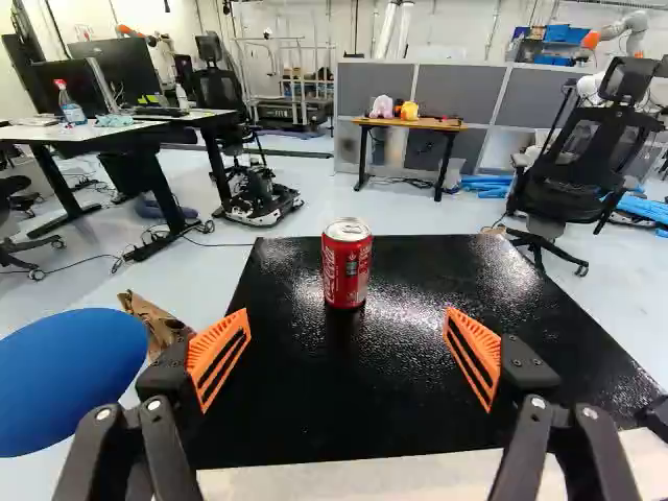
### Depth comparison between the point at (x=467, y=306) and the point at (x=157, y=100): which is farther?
The point at (x=157, y=100).

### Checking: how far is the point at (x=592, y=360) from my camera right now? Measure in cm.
26.7 centimeters.

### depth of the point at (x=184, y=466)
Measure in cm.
8.2 centimeters.

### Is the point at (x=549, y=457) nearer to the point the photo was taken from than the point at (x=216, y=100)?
Yes.

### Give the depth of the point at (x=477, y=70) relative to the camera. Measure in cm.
234.2 centimeters.

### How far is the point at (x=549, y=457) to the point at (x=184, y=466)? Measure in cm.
26.0 centimeters.

